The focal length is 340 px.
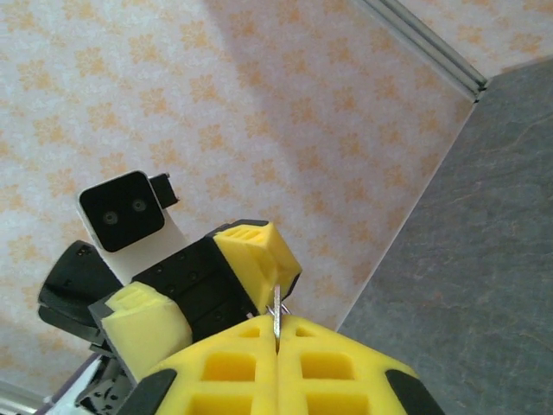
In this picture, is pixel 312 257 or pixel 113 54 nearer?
pixel 113 54

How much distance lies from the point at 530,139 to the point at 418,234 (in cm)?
22.5

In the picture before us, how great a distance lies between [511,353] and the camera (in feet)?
1.208

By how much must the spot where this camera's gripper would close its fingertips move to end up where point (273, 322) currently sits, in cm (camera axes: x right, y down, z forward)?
(-0.2, -0.6, -0.9)

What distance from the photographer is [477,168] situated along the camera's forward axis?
1.860ft

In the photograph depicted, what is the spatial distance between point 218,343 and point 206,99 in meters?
0.624

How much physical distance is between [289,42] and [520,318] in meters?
0.582

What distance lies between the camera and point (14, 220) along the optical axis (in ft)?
1.991

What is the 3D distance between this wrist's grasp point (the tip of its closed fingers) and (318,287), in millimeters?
667

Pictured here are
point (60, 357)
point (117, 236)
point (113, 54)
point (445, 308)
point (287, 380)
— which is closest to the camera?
point (287, 380)

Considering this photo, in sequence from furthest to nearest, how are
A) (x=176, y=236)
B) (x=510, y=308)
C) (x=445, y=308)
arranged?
(x=445, y=308), (x=510, y=308), (x=176, y=236)

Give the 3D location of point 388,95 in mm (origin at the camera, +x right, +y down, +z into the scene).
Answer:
(229, -230, 709)

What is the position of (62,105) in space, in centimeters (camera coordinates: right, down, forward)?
(-38.7, -17.6, 59.6)

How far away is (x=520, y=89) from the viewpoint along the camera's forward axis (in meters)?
0.578

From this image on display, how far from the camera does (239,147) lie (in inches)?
26.19

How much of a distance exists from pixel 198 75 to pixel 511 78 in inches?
22.77

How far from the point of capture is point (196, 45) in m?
0.624

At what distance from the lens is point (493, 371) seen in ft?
1.226

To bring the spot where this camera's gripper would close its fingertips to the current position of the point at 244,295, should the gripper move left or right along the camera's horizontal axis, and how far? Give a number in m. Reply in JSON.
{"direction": "left", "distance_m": 0.023}

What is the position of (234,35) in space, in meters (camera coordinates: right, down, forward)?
(-0.086, -0.320, 0.634)

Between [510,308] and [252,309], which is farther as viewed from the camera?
[510,308]

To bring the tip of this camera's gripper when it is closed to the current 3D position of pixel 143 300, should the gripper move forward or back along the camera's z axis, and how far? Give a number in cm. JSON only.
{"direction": "forward", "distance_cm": 5.6}

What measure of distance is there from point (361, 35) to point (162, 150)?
45.7 cm

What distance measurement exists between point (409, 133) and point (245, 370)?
74.3cm

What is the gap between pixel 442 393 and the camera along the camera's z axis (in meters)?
0.411

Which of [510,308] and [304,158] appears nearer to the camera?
[510,308]

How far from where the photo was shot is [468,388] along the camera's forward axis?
0.387 m
